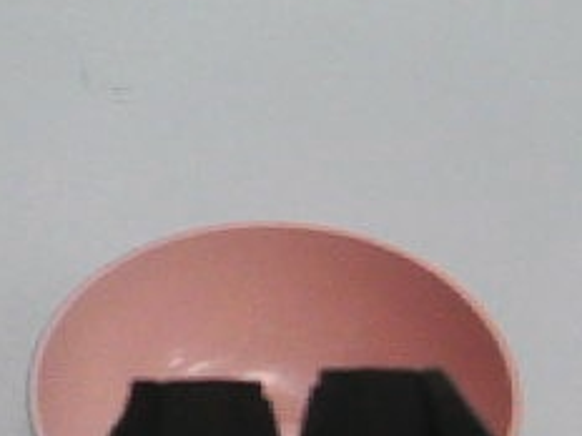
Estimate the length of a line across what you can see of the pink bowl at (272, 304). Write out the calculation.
Actual size ≈ 13.5 cm
Edges: (34, 377), (487, 320)
Size in the image = √((487 − 34)² + (377 − 320)²) = 457 px
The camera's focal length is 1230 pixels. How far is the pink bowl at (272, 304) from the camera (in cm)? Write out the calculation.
Distance from the camera = focal length × actual size / size in the image = 1230 × 13.5 / 457 = 36.3 cm
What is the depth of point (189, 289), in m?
0.399
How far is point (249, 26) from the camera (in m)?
0.641
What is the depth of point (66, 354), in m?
0.377
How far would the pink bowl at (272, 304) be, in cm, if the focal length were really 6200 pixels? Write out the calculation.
Distance from the camera = focal length × actual size / size in the image = 6200 × 13.5 / 457 = 183.2 cm
